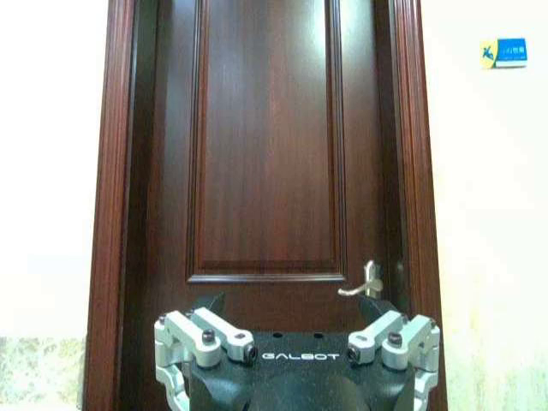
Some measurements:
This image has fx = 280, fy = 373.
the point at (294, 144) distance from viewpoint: 83 cm.
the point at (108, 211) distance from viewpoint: 69 cm.
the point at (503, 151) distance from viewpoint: 72 cm.
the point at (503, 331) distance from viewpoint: 67 cm.
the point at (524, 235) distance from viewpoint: 70 cm.
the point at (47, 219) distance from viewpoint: 73 cm.
